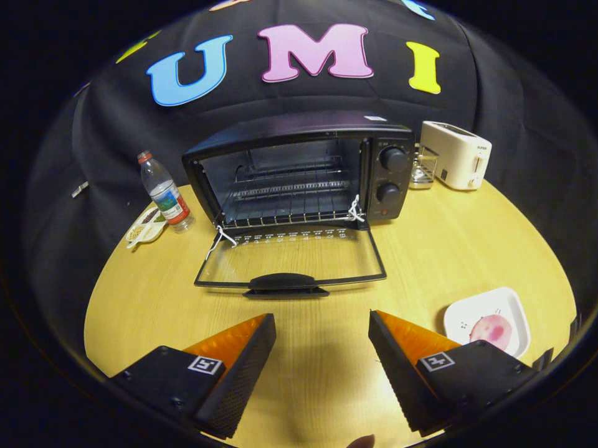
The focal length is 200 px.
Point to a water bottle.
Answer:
[165,193]

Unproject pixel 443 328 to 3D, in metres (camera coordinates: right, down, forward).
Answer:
(0.186, 0.159, 0.185)

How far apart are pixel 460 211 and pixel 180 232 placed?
0.638m

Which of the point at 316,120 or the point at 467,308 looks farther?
the point at 316,120

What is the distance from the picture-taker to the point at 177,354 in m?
0.066

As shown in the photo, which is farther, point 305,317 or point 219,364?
point 305,317

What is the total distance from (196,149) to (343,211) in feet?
0.827

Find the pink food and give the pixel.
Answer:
(491, 330)

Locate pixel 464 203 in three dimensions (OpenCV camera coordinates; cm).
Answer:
(38.5, -6.1, 36.4)

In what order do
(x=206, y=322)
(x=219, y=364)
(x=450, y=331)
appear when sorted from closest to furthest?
(x=219, y=364)
(x=450, y=331)
(x=206, y=322)

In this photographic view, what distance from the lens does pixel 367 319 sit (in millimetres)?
225

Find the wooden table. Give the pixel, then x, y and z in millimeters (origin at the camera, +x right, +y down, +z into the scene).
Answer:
[467,249], at (297, 49, 269)

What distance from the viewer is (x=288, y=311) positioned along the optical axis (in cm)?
25.4

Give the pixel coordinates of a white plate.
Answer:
(514, 304)

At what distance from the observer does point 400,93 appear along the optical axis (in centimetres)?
50.4

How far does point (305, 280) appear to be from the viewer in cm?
24.1

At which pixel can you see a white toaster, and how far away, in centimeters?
(457, 154), 35.2 centimeters

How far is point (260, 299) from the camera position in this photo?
0.275 metres

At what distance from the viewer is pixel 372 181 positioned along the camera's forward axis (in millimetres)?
281

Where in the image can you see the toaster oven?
(299, 170)

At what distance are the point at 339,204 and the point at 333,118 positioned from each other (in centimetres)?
17.4

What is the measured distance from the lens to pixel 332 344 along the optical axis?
207 millimetres

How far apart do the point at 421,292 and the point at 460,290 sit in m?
0.068
